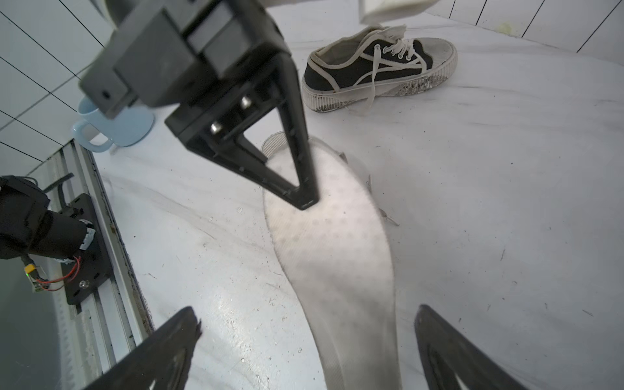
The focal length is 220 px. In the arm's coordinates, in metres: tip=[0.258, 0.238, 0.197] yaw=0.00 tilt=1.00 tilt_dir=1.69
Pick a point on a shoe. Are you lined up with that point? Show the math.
Shoe: pixel (388, 67)
Spot straight below the gripper: (333, 326)
Offset right in the picture ≈ 0.106 m
Offset up in the picture ≈ 0.310 m
Picture right, in the arm's axes = (cos(yaw), sin(yaw)) = (cos(0.00), sin(0.00)) = (1.000, 0.000)
Picture up, in the arm's axes = (-sin(yaw), cos(yaw)) = (0.000, 1.000)
Move = offset right × picture right + offset up × picture up = 0.106 × (1.000, 0.000) + 0.310 × (0.000, 1.000) = (0.106, 0.310) m
Goal = tip + move = (0.258, 0.238) + (0.106, 0.310) = (0.364, 0.548) m
Distance to move = √(0.106² + 0.310²) = 0.328 m
Lined up (within 0.02 m)? 0.328 ≥ 0.02, so no
